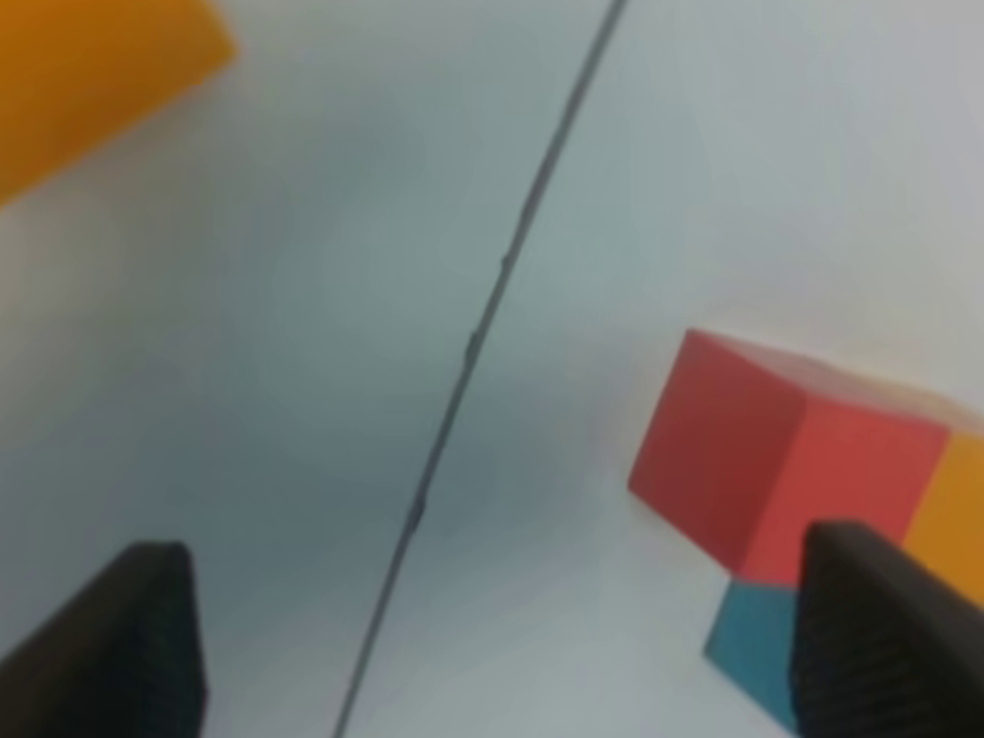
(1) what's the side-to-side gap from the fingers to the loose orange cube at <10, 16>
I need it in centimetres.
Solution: 5.5 cm left
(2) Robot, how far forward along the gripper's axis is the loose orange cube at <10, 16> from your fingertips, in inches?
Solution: about 1.5 in
